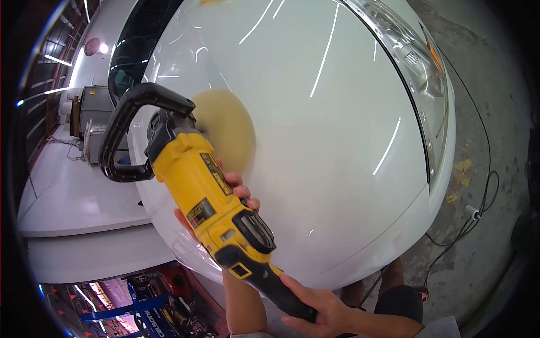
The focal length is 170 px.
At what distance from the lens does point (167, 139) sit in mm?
188

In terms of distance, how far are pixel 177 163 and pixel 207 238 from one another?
0.099m

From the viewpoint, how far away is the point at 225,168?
0.338 meters

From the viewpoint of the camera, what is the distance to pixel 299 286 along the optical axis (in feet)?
0.627

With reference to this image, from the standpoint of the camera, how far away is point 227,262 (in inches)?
6.85

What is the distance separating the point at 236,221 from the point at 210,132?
0.213m

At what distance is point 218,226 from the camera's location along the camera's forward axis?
0.594 feet

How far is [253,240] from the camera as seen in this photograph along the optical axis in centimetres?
18.6

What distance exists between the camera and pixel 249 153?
329mm

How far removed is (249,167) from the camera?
34.4 centimetres

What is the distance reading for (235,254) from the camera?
172 mm

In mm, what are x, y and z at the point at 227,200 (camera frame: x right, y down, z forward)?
(-60, 39, 199)

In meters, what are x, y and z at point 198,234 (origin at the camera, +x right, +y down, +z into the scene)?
(-0.102, 0.084, 0.191)

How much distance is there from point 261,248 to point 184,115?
21.8 centimetres

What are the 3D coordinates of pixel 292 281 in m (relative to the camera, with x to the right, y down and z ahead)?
(0.019, 0.151, 0.194)
